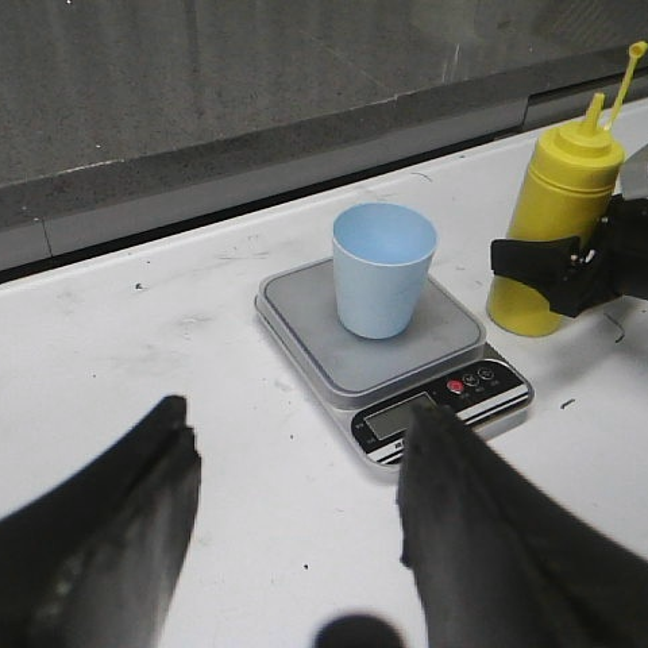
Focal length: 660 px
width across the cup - 6.6 centimetres
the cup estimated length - 10.0 centimetres
